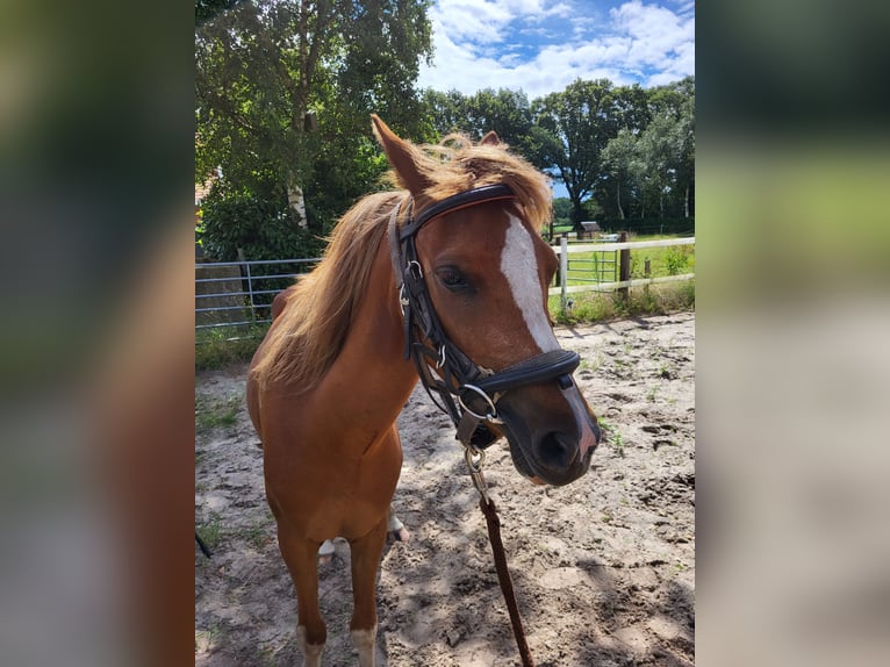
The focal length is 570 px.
Q: Test: the metal clip located at column 476, row 470 width greater than 4.3cm? True or false?
A: False.
